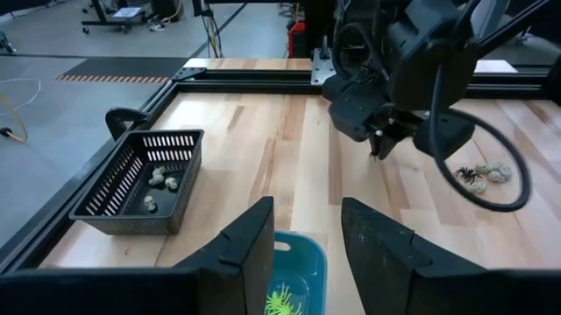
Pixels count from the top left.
In a per-half count of items, which half's total, right or left, does the black spider add to?
[1] right
[2] left
Answer: [1] right
Suppose a toy car drives from the black spider straight to the photo's right side. Does it have to cross the middle of the photo?
[1] no
[2] yes
Answer: [1] no
